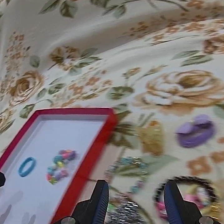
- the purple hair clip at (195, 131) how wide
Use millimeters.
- About 31 mm
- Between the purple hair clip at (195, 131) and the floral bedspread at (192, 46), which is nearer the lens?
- The purple hair clip
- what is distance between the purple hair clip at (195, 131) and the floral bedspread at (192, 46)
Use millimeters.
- About 240 mm
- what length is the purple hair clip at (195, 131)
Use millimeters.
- About 51 mm
